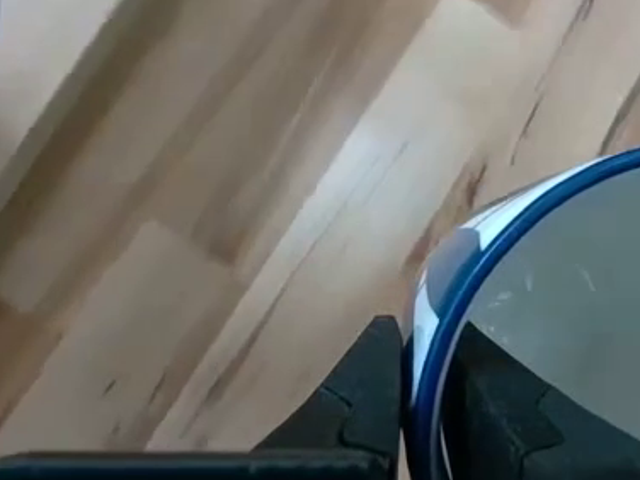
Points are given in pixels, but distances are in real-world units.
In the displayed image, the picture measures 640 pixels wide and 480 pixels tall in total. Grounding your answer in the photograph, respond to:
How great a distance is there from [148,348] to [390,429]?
150 mm

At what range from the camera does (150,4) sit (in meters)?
0.20

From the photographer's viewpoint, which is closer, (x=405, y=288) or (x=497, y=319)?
(x=497, y=319)

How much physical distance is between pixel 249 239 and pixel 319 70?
68 millimetres

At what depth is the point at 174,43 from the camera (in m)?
0.20

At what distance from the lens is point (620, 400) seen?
11.6 cm

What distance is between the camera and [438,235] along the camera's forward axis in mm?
207

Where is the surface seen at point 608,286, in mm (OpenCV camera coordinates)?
(61, 10, 111)

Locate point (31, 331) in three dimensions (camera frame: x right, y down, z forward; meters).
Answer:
(-0.097, 0.031, 0.195)

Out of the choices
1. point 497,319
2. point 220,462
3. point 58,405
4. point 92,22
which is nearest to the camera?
point 220,462

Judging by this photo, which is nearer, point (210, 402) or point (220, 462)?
point (220, 462)

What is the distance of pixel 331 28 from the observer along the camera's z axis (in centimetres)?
20.9

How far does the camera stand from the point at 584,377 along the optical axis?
11.6 centimetres

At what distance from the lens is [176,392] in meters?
0.20

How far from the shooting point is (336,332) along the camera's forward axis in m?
0.20

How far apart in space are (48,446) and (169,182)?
0.321ft

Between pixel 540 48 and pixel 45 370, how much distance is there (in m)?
0.22

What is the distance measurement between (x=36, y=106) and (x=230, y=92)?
0.220ft

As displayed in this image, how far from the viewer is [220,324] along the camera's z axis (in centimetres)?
20.0

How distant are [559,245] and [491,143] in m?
0.11

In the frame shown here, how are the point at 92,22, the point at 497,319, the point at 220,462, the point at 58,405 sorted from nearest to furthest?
the point at 220,462 → the point at 497,319 → the point at 92,22 → the point at 58,405

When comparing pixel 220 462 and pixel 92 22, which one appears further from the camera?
pixel 92 22

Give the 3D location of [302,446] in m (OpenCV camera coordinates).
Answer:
(-0.002, 0.023, 0.060)
